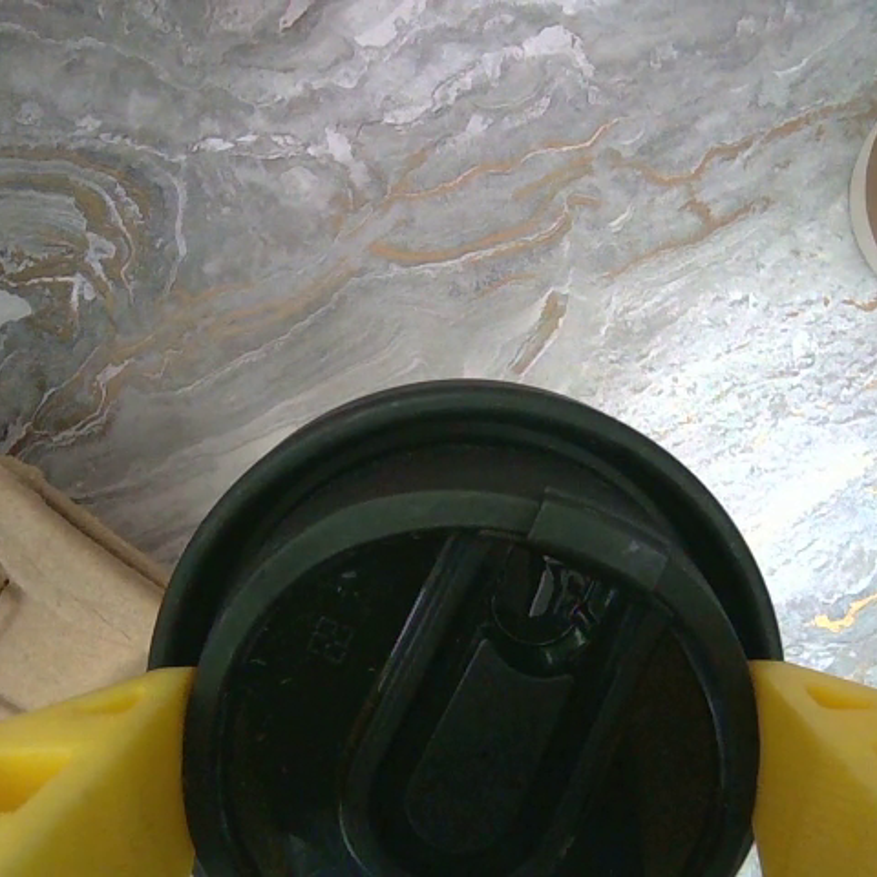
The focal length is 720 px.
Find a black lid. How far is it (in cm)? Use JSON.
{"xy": [472, 620], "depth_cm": 8.1}
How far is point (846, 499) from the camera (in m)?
0.196
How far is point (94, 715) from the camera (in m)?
0.077
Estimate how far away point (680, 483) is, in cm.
9.6
